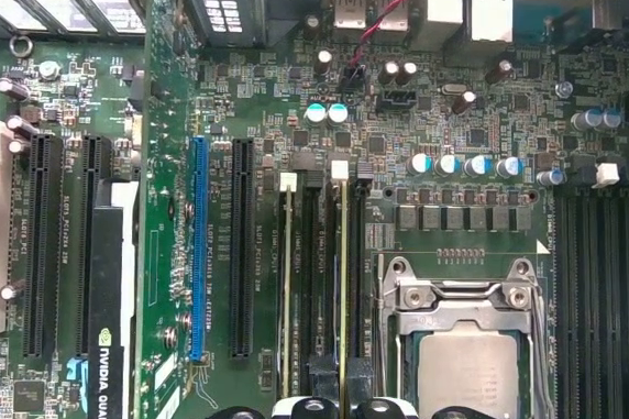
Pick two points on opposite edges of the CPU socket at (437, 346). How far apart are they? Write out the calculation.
Real size ≈ 7.3 cm
Edges: (379, 346), (545, 347)
Apparent size = √((545 − 379)² + (347 − 346)²) = 166 px
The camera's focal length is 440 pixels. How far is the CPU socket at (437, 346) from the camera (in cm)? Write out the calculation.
Distance = focal length × real size ÷ apparent size = 440 × 7.3 ÷ 166 = 19.3 cm
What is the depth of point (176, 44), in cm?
13.9
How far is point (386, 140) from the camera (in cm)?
19.3
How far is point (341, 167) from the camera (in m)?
0.173
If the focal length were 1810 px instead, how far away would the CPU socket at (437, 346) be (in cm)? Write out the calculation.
Distance = focal length × real size ÷ apparent size = 1810 × 7.3 ÷ 166 = 79.6 cm
